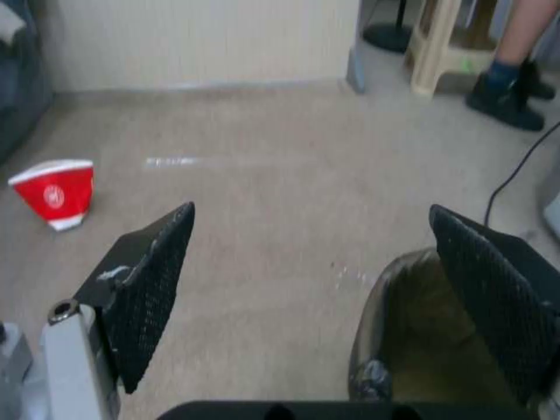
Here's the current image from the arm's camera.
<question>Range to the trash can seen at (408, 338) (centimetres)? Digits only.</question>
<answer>35.9</answer>
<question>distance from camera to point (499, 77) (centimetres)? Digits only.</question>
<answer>109.2</answer>
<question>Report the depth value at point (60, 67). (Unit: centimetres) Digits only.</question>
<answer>103.1</answer>
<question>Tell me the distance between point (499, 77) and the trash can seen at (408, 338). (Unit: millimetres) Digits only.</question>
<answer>1126</answer>
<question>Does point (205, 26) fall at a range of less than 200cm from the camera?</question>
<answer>yes</answer>
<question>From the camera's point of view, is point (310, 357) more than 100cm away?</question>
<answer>no</answer>
